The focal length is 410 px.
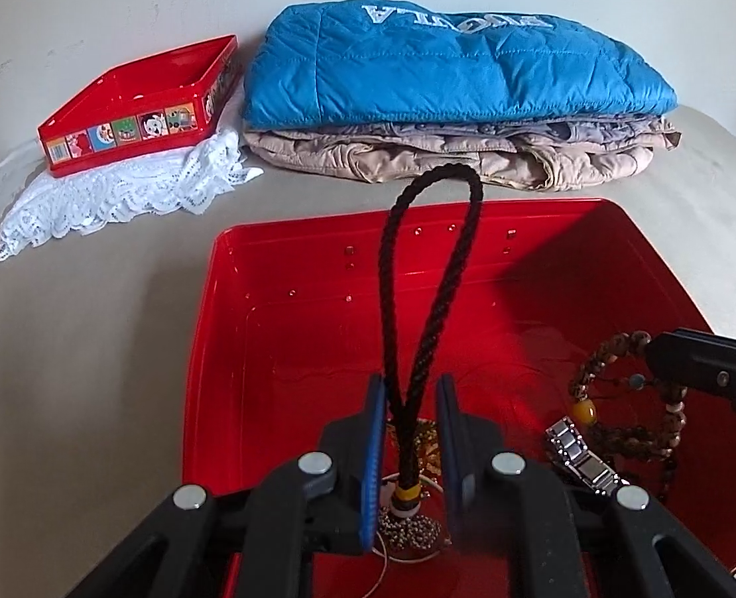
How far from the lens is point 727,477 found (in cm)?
13.4

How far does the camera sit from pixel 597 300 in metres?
0.25

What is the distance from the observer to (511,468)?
0.07 m

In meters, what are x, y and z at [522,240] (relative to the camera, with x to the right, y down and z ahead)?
(0.101, -0.038, 0.250)

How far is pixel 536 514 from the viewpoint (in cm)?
6.0

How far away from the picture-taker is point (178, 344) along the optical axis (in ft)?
0.81

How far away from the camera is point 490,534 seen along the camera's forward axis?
66 millimetres

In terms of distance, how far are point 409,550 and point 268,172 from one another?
1.111 ft

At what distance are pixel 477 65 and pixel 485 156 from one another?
9.1 cm

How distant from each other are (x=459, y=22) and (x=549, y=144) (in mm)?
209

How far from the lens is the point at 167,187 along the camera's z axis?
342 millimetres

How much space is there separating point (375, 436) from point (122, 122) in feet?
1.42

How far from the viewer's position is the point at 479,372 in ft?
0.75

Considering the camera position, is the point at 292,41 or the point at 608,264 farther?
the point at 292,41

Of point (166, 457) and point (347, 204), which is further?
point (347, 204)

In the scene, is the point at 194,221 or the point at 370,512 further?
the point at 194,221

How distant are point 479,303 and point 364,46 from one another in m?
0.27

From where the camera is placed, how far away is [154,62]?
0.50m

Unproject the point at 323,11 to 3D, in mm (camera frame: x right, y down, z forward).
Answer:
(-60, -328, 381)

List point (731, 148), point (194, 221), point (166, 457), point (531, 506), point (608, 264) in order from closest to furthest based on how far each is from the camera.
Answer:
point (531, 506)
point (166, 457)
point (608, 264)
point (194, 221)
point (731, 148)

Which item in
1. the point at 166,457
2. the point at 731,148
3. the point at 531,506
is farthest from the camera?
the point at 731,148

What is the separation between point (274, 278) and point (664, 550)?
23.4 centimetres

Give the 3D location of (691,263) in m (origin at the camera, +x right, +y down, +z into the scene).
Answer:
(0.288, -0.031, 0.280)
